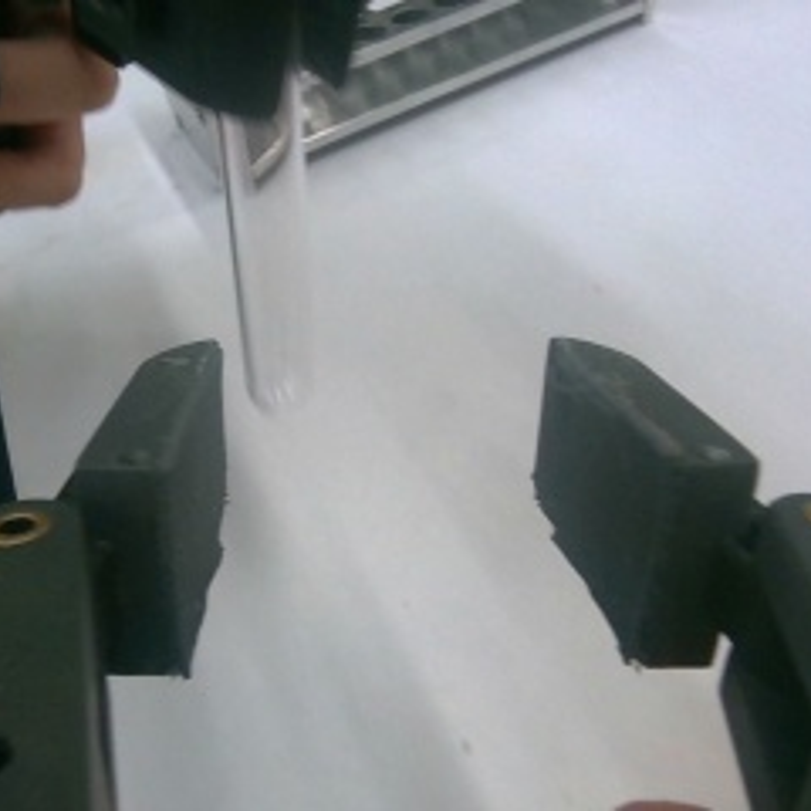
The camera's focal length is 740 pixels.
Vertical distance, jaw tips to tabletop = 3.6 inches
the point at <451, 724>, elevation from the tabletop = 0.0 inches
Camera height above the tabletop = 7.0 inches
